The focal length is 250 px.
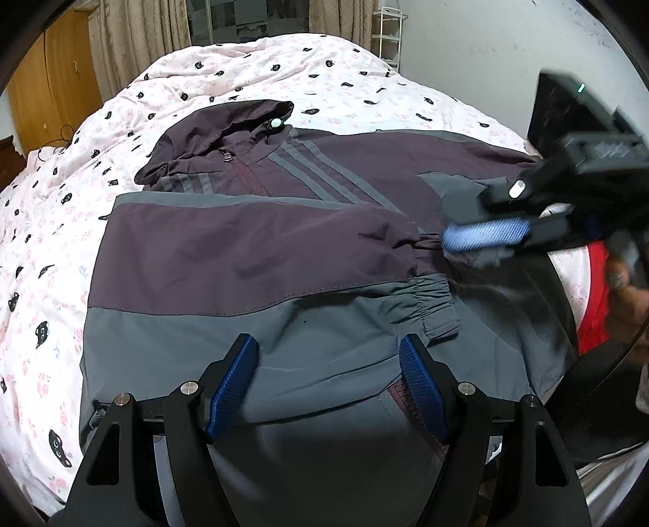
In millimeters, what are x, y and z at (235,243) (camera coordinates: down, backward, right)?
(-19, -141, -53)

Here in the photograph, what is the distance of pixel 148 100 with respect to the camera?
48.3 cm

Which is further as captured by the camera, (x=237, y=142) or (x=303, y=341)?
(x=237, y=142)

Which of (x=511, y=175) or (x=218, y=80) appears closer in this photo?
(x=511, y=175)

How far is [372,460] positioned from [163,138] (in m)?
0.441

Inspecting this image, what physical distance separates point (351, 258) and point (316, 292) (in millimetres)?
25

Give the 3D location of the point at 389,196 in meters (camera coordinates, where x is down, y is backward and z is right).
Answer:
(-0.068, -0.202, 0.056)

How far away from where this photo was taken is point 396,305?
0.409 ft

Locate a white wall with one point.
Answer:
[486,61]

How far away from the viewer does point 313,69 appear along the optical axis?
570 mm

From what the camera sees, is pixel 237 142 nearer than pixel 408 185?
No

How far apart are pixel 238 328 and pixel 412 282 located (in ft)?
0.305

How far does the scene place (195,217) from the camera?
155 millimetres

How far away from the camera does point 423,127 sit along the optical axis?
13.00 inches

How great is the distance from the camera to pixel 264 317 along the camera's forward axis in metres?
0.121

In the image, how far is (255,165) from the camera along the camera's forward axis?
0.224m

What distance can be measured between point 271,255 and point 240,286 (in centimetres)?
2.4

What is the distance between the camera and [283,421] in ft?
0.319
